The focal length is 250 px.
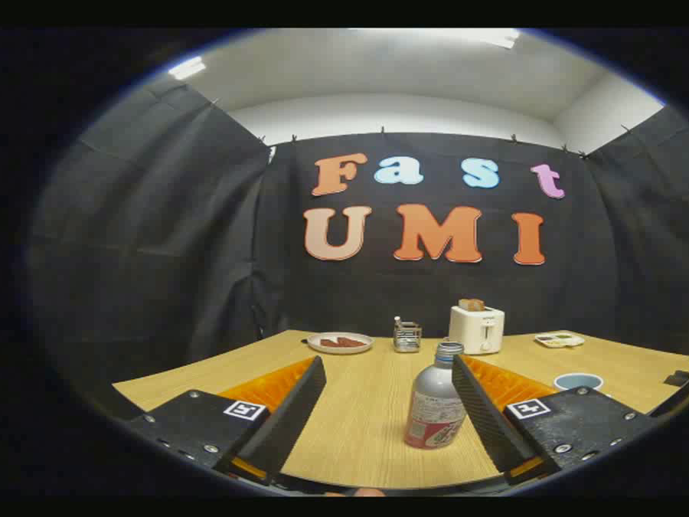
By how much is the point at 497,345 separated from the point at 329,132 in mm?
1541

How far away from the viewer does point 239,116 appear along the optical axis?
1.627 metres

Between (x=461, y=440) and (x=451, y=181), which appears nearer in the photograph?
(x=461, y=440)

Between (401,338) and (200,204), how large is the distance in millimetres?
862

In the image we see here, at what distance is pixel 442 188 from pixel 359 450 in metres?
0.958

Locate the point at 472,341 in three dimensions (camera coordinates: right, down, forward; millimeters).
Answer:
(330, 250, 560)

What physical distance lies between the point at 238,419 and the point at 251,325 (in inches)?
40.35

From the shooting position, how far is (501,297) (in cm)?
76.5

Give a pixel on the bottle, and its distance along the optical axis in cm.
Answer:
[434, 404], 19.6 cm

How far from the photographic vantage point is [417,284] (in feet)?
2.856

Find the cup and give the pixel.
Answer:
(578, 381)

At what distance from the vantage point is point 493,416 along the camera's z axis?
0.209 ft

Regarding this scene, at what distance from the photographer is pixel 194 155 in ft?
2.425

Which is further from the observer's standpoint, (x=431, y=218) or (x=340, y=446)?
(x=431, y=218)

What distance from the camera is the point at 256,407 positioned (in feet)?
0.251

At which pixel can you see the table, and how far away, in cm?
(360, 439), 24.1 cm

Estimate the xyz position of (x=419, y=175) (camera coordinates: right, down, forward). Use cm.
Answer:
(28.5, -38.6, 91.7)

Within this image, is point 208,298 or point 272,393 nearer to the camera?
point 272,393

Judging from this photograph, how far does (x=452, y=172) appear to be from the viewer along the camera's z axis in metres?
0.883

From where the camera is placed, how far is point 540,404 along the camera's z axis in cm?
5.5
